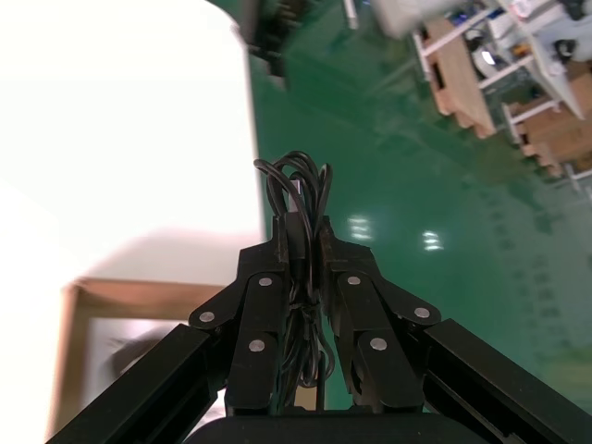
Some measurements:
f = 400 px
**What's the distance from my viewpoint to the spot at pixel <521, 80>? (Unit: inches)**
158.4 inches

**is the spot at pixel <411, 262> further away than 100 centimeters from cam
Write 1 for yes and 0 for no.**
1

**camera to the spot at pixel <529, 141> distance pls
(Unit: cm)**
380.2 centimeters

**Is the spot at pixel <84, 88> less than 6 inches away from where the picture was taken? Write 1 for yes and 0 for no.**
0

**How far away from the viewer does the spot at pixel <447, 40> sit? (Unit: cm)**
322.3 centimeters

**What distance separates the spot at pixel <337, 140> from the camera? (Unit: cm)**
209.5 centimeters

